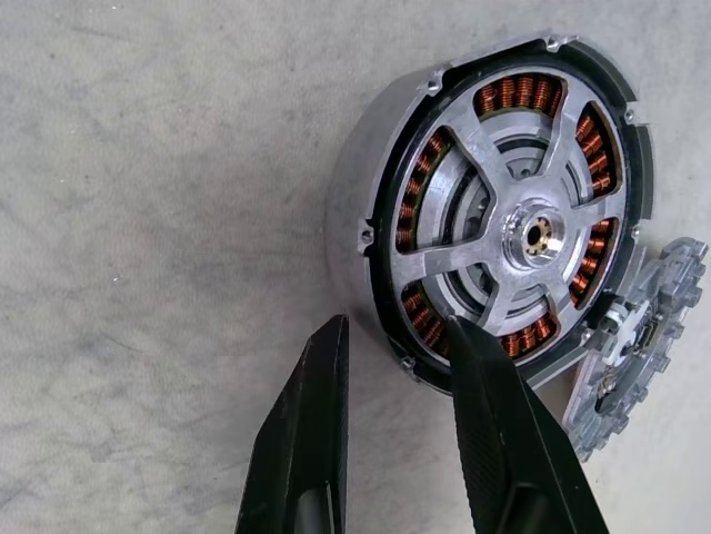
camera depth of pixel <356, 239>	9.1 cm
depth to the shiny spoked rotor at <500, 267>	10.6 cm
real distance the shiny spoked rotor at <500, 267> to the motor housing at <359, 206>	4.0 cm
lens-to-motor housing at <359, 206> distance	9.0 cm
